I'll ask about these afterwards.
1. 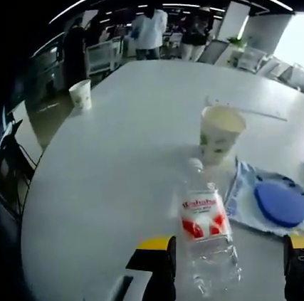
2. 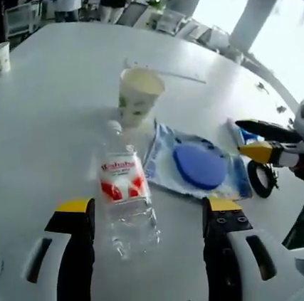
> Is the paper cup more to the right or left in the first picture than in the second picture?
right
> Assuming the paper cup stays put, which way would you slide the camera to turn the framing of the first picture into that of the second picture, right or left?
right
